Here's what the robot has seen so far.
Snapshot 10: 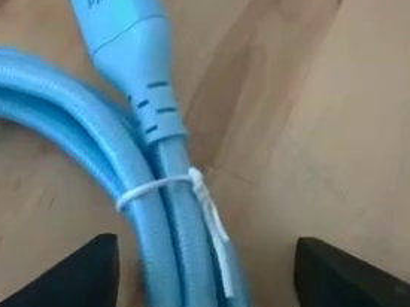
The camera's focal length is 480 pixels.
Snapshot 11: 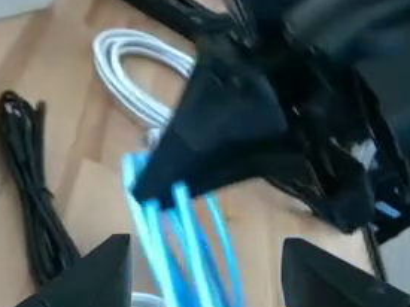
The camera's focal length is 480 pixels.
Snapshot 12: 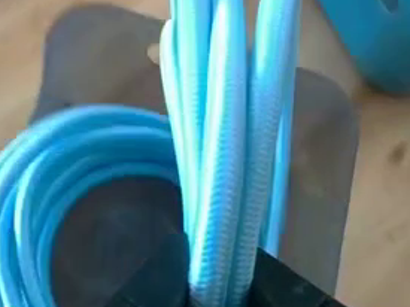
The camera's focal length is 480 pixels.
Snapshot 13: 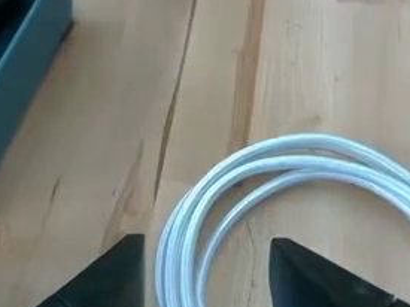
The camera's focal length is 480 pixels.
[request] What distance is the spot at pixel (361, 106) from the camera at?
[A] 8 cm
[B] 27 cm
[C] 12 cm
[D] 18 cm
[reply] B
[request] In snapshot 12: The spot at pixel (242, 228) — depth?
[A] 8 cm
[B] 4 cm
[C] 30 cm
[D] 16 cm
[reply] A
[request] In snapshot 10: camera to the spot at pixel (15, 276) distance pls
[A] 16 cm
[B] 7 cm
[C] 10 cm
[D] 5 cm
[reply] C
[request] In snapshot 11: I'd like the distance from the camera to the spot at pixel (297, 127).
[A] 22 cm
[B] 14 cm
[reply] A
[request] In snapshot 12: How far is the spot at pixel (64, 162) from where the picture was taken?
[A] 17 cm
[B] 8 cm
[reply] A
